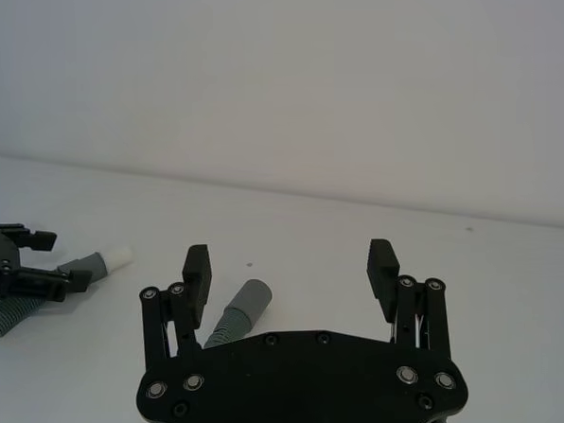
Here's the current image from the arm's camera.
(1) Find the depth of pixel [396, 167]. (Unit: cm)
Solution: 46.6 cm
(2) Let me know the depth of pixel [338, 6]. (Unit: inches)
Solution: 15.0 in
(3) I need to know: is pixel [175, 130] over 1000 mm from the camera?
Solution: no
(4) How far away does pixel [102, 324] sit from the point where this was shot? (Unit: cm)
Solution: 32.4 cm
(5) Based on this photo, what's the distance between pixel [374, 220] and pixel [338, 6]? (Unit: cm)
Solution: 24.9 cm
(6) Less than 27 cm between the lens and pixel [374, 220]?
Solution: no
